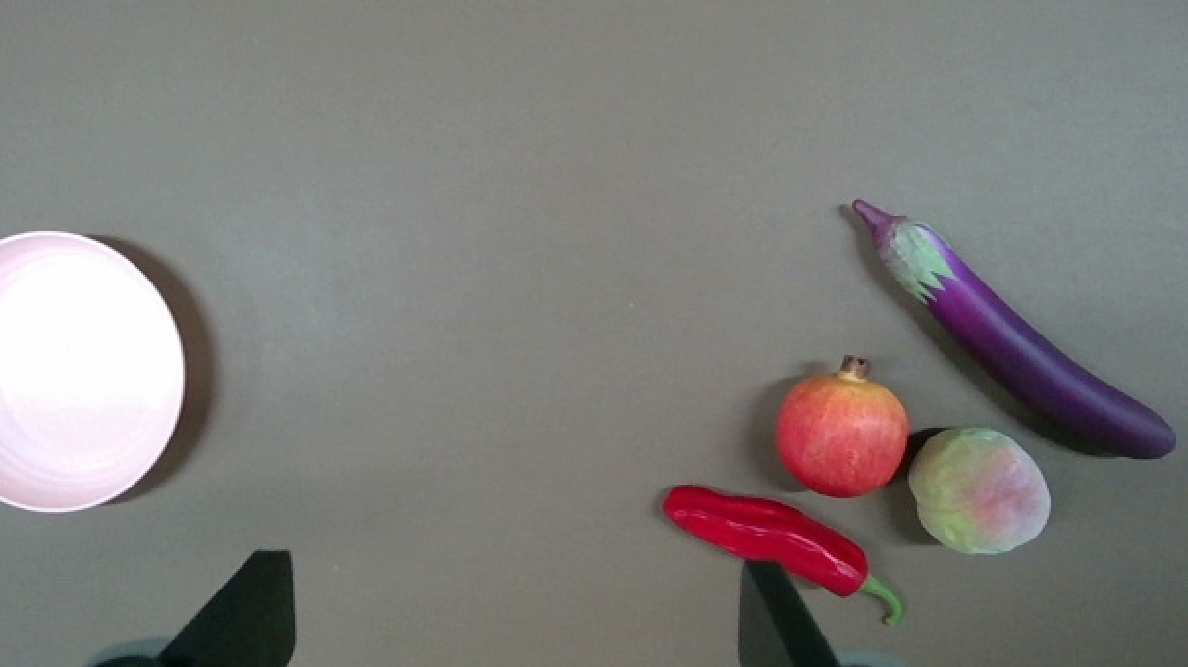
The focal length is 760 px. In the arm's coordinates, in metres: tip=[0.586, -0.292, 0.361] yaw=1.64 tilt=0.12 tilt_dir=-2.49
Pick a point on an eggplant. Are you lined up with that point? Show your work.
Eggplant: pixel (1033, 369)
Where the gripper would land: (587, 410)
Gap right in the picture ≈ 0.278 m
Gap up in the picture ≈ 0.027 m
Picture right, in the arm's axes = (cos(yaw), sin(yaw)) = (cos(1.64), sin(1.64)) = (-0.069, 0.998)
Picture up, in the arm's axes = (-sin(yaw), cos(yaw)) = (-0.998, -0.069)
Move = gap right × picture right + gap up × picture up = 0.278 × (-0.069, 0.998) + 0.027 × (-0.998, -0.069) = (-0.046, 0.276) m
Goal = tip + move = (0.586, -0.292) + (-0.046, 0.276) = (0.540, -0.016) m
Length of the move = √((-0.046)² + 0.276²) = 0.280 m
Lined up (within 0.02 m)? 0.280 ≥ 0.02, so no
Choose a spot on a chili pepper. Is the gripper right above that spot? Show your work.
Chili pepper: pixel (758, 530)
Where the gripper would land: (587, 410)
Gap right in the picture ≈ 0.110 m
Gap up in the picture ≈ -0.075 m
Picture right, in the arm's axes = (cos(yaw), sin(yaw)) = (cos(1.64), sin(1.64)) = (-0.069, 0.998)
Picture up, in the arm's axes = (-sin(yaw), cos(yaw)) = (-0.998, -0.069)
Move = gap right × picture right + gap up × picture up = 0.110 × (-0.069, 0.998) + (-0.075) × (-0.998, -0.069) = (0.067, 0.115) m
Goal = tip + move = (0.586, -0.292) + (0.067, 0.115) = (0.653, -0.177) m
Length of the move = √(0.067² + 0.115²) = 0.133 m
Lined up (within 0.02 m)? 0.133 ≥ 0.02, so no
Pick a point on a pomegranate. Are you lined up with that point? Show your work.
Pomegranate: pixel (841, 432)
Where the gripper would land: (587, 410)
Gap right in the picture ≈ 0.152 m
Gap up in the picture ≈ -0.007 m
Picture right, in the arm's axes = (cos(yaw), sin(yaw)) = (cos(1.64), sin(1.64)) = (-0.069, 0.998)
Picture up, in the arm's axes = (-sin(yaw), cos(yaw)) = (-0.998, -0.069)
Move = gap right × picture right + gap up × picture up = 0.152 × (-0.069, 0.998) + (-0.007) × (-0.998, -0.069) = (-0.004, 0.152) m
Goal = tip + move = (0.586, -0.292) + (-0.004, 0.152) = (0.582, -0.140) m
Length of the move = √((-0.004)² + 0.152²) = 0.152 m
Lined up (within 0.02 m)? 0.152 ≥ 0.02, so no
